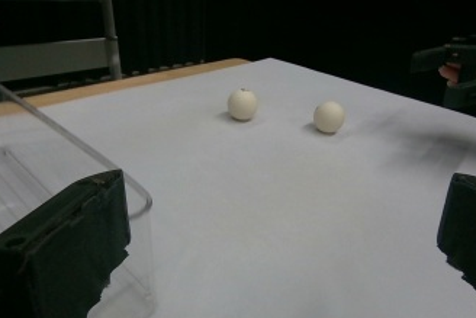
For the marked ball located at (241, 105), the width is 3.8 centimetres.
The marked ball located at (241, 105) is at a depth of 40.3 centimetres.
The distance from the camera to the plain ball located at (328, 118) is 39.7 centimetres.
